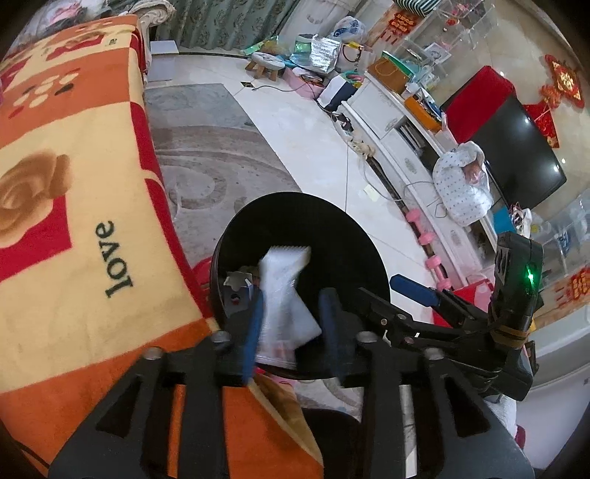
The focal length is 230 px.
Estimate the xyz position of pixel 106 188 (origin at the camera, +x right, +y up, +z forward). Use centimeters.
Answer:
(-15.8, 4.5, 14.1)

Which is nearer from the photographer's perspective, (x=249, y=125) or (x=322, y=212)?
(x=322, y=212)

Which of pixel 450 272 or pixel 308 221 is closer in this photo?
pixel 308 221

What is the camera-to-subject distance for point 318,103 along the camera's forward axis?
5.127ft

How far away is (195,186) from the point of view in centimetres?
74.3

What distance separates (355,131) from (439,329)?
159.9 cm

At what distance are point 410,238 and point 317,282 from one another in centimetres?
115.1

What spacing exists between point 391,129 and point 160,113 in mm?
1360

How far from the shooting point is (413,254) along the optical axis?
1.212m

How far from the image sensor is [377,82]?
3.805 feet

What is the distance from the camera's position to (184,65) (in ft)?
3.550

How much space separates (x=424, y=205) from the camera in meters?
1.255

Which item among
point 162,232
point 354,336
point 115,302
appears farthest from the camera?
point 162,232

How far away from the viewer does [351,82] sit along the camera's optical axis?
4.443 ft

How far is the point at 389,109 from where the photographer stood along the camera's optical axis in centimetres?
120.4

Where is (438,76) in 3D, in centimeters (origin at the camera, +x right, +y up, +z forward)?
(110.0, 123.5, 109.7)

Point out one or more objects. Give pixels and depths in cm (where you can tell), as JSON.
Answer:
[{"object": "small carton", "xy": [240, 287], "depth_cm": 32.0}, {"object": "white cabinet", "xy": [405, 140], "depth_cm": 124.0}, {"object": "black bin", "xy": [305, 199], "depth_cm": 26.1}, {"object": "white plastic wrapper", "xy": [288, 294]}]

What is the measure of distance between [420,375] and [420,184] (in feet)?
4.806
